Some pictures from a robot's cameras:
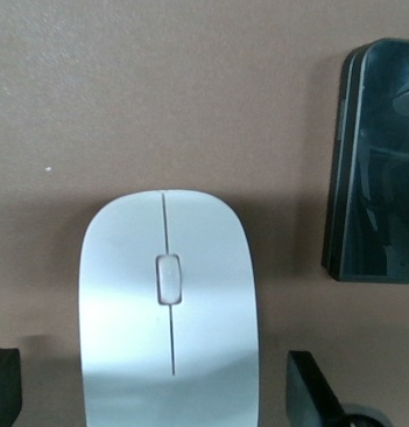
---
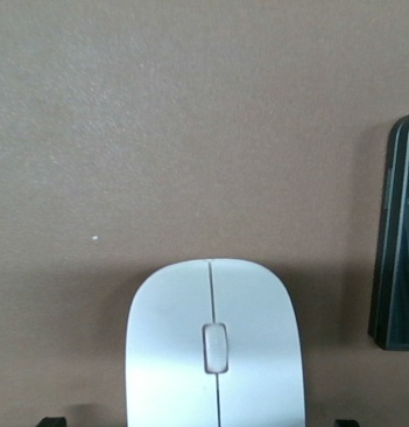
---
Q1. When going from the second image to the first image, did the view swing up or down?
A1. down

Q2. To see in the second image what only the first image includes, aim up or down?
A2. down

